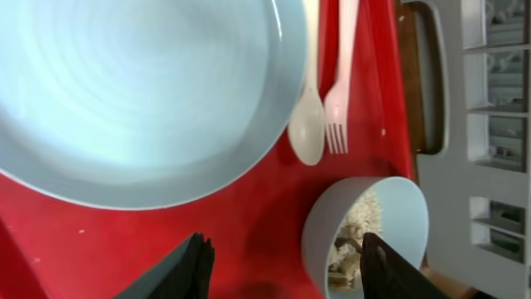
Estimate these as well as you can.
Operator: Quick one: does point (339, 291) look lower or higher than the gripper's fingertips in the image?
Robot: lower
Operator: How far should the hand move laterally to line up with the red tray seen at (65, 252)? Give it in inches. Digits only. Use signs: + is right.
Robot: -4.6
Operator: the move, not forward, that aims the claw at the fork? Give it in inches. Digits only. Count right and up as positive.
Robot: [+1.8, +2.4]
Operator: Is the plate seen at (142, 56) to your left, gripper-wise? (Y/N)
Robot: Y
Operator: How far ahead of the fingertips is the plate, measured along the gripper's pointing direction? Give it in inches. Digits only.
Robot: 4.0
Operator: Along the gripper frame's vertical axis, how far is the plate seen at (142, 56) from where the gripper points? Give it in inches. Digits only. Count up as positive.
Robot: +1.5
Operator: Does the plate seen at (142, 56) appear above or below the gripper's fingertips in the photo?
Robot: above
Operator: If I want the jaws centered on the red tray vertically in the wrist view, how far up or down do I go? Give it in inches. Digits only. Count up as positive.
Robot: -2.2
